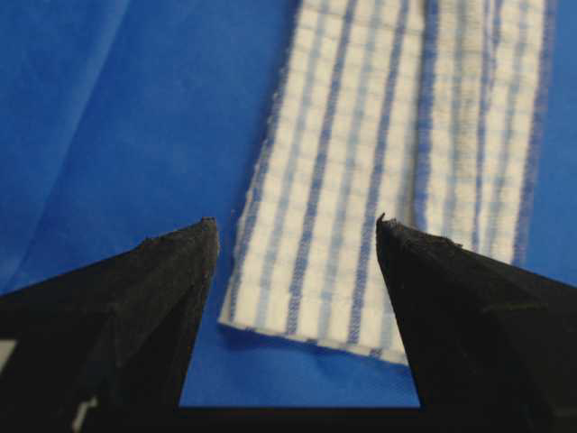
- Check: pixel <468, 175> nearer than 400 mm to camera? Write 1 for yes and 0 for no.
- 1
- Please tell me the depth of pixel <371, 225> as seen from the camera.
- About 266 mm.
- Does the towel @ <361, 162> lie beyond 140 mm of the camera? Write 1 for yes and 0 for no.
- 1
